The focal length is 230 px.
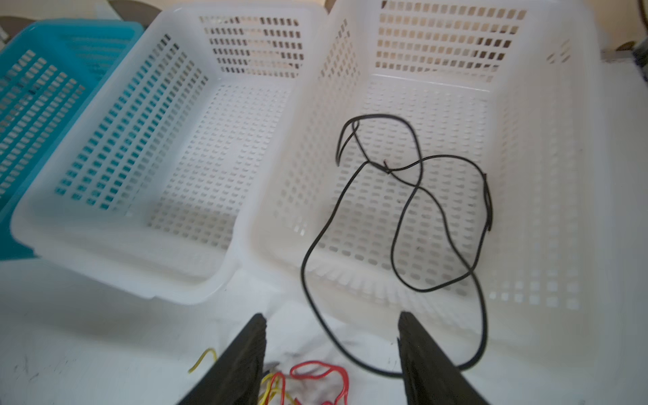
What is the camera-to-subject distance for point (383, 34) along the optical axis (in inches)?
12.27

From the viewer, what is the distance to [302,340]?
0.25m

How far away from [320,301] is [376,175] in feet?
0.59

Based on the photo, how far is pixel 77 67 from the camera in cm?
42.4

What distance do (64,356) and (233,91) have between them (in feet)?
1.32

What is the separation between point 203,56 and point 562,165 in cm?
48.9

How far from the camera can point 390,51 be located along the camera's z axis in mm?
324

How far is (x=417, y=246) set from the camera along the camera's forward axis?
0.845 ft

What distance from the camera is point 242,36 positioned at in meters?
0.34

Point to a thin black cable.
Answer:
[413,196]

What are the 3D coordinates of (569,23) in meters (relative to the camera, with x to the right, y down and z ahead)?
(0.238, -0.163, 0.227)

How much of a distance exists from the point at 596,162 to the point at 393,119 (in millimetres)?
205

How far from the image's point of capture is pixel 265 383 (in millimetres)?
234

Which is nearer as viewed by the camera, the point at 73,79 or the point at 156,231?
the point at 156,231

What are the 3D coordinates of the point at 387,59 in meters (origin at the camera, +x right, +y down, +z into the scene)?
(0.082, -0.188, 0.334)

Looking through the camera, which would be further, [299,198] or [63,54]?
[63,54]

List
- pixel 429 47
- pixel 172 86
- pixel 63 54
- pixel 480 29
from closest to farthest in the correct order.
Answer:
pixel 480 29, pixel 429 47, pixel 172 86, pixel 63 54

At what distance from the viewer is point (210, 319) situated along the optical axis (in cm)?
26.8
